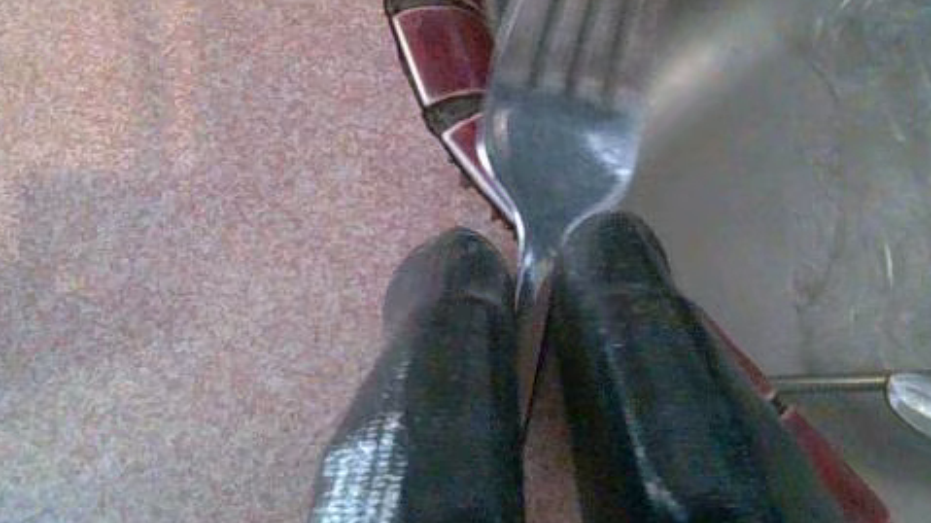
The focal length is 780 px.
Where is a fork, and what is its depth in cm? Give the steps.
Position in the image: (576, 34)
Edge pixels: (485, 111), (637, 142)
Apparent size = sqrt((637 - 485)^2 + (142 - 111)^2) = 155 px
Real size: about 2.3 cm
Depth = focal length * real size / apparent size = 780 * 2.3 / 155 = 11.6 cm
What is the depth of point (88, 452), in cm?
9.9
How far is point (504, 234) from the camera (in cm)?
10.9
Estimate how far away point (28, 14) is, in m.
0.126
